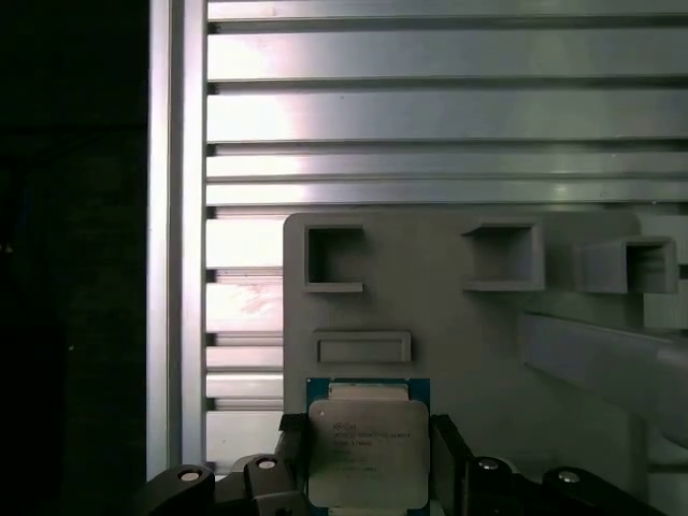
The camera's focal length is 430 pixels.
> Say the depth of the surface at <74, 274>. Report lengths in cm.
110.5
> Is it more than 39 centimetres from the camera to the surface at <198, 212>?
No.
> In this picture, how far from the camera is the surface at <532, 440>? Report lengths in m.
0.253
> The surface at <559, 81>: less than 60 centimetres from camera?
Yes.
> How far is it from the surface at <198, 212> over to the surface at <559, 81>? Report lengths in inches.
9.6
